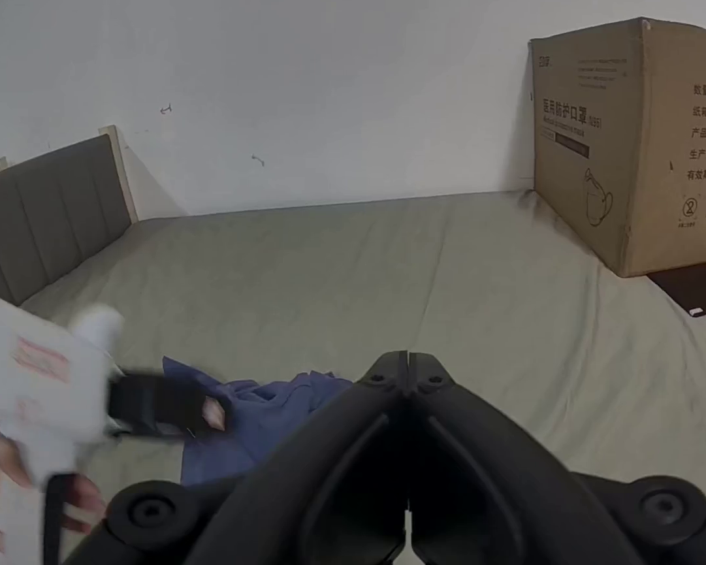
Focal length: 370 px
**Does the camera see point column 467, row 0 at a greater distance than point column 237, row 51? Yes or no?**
No

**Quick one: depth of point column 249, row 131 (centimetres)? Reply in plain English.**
113.7 centimeters from the camera.

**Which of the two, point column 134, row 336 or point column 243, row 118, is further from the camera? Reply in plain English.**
point column 243, row 118

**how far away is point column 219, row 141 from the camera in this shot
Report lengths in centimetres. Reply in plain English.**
About 116.5 centimeters.

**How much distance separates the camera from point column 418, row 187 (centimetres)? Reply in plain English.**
I'd say 117.3 centimeters.

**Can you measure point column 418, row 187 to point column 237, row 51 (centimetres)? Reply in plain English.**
I get 75.2 centimeters.

